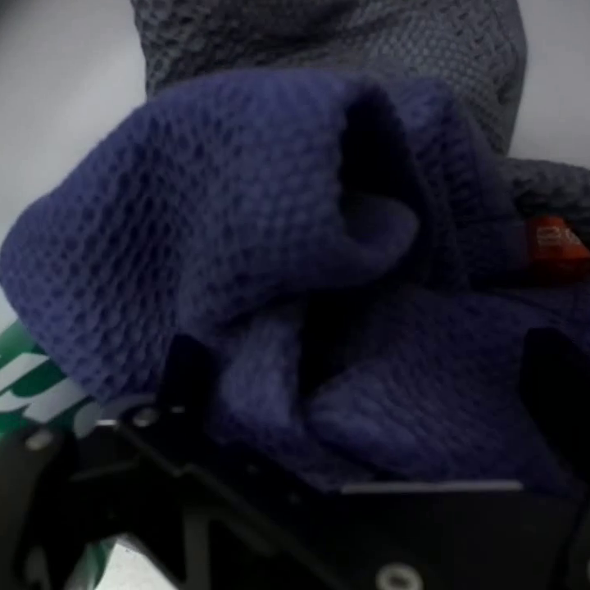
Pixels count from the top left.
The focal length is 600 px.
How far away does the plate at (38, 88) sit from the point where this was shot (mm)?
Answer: ~185 mm
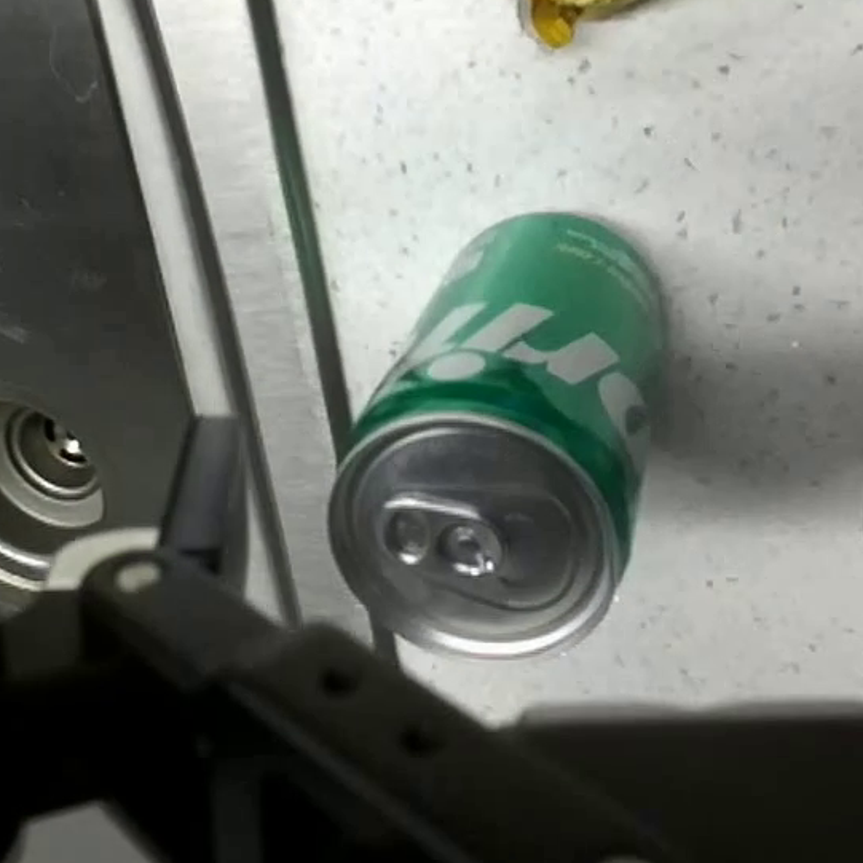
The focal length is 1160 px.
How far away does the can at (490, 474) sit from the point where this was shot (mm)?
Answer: ~204 mm
